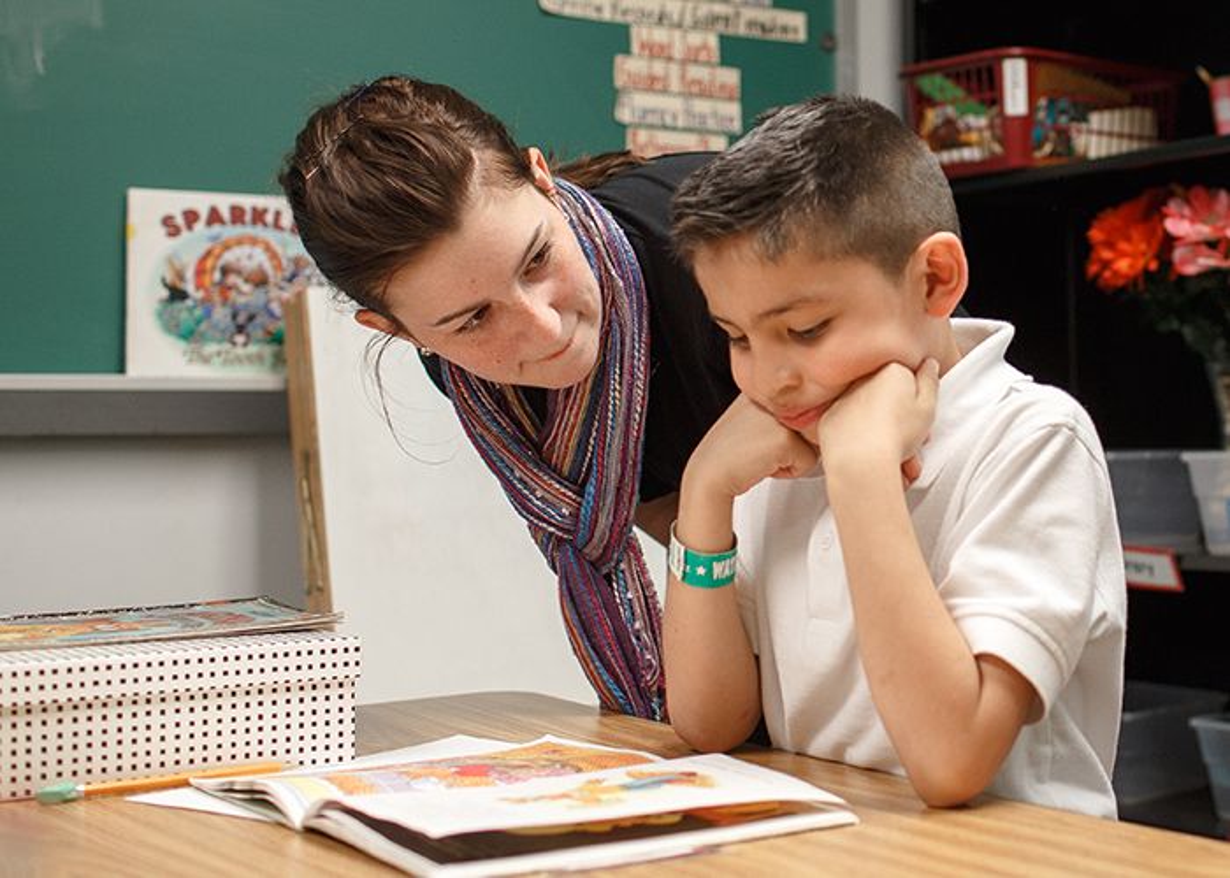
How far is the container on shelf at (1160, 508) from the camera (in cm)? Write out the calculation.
Edges: (1155, 450), (1155, 547)
Actual size parallel to the image plane ~ 14.9 cm
Apparent size = 547 - 450 = 97 px
Focal length ~ 1640 px
Distance = focal length * actual size / apparent size = 1640 * 14.9 / 97 = 251.9 cm
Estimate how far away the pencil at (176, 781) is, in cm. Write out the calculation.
Edges: (34, 796), (285, 768)
Actual size parallel to the image plane ~ 16.8 cm
Apparent size = sqrt((285 - 34)**2 + (796 - 768)**2) = 253 px
Distance = focal length * actual size / apparent size = 1640 * 16.8 / 253 = 108.9 cm
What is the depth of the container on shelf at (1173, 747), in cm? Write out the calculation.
Edges: (1139, 681), (1139, 806)
Actual size parallel to the image plane ~ 19.7 cm
Apparent size = 806 - 681 = 125 px
Distance = focal length * actual size / apparent size = 1640 * 19.7 / 125 = 258.5 cm
